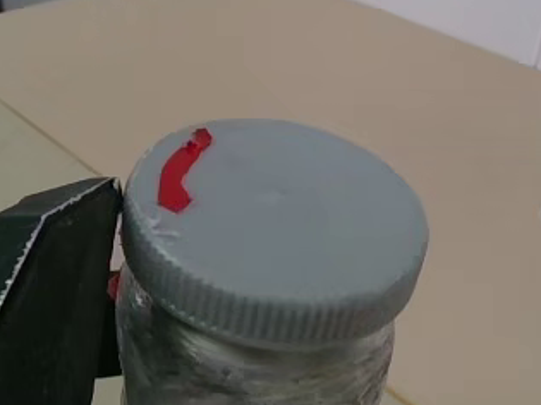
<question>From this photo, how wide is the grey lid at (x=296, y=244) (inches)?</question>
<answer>I'd say 1.5 inches.</answer>
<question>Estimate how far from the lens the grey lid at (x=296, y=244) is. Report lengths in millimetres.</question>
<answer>About 81 millimetres.</answer>
